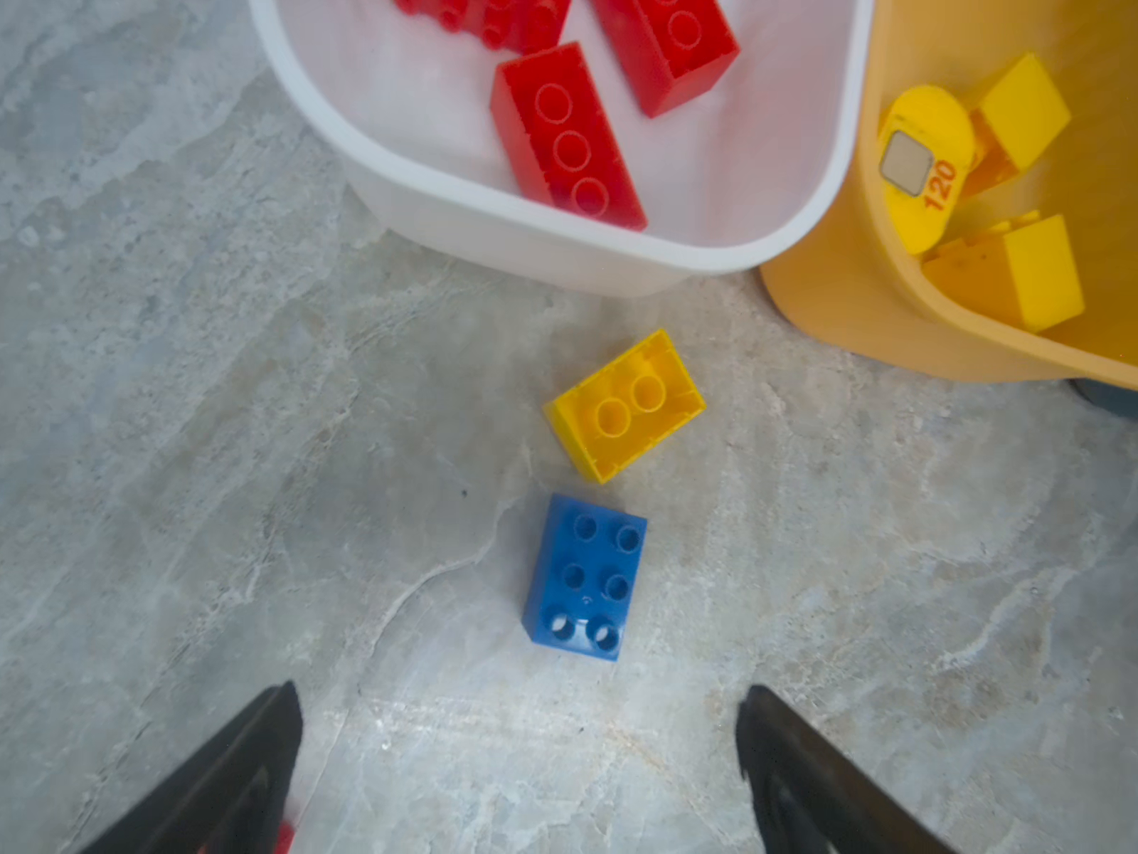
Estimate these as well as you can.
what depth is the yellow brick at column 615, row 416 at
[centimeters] 16.8 centimeters
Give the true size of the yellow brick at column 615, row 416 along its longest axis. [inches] 2.0 inches
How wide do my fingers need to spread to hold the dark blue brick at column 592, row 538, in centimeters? 3.4 centimeters
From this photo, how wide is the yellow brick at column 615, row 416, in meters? 0.031 meters
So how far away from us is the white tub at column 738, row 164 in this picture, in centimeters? 17.9 centimeters
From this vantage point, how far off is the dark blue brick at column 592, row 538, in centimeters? 16.2 centimeters
